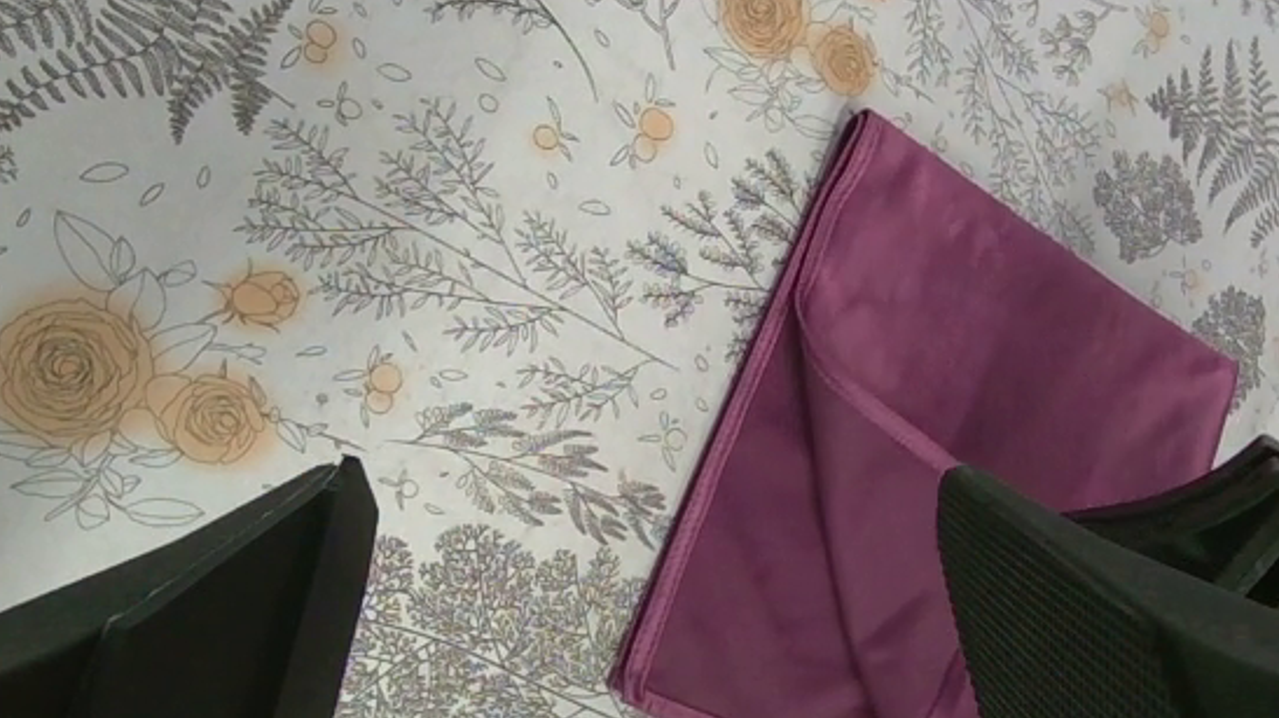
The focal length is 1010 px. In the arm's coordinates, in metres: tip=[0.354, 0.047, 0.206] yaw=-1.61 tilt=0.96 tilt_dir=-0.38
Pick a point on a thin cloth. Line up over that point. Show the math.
Thin cloth: pixel (950, 349)
Spot straight below the gripper: (388, 411)
Offset right in the picture ≈ 0.229 m
Offset up in the picture ≈ 0.022 m
Picture right, in the arm's axes = (cos(yaw), sin(yaw)) = (cos(-1.61), sin(-1.61)) = (-0.039, -0.999)
Picture up, in the arm's axes = (-sin(yaw), cos(yaw)) = (0.999, -0.039)
Move = offset right * picture right + offset up * picture up = 0.229 * (-0.039, -0.999) + 0.022 * (0.999, -0.039) = (0.013, -0.230) m
Target = tip + move = (0.354, 0.047) + (0.013, -0.230) = (0.367, -0.183) m
Distance to move = sqrt(0.013^2 + (-0.230)^2) = 0.230 m
Lined up before the move (within 0.02 m)? 0.230 >= 0.02, so no
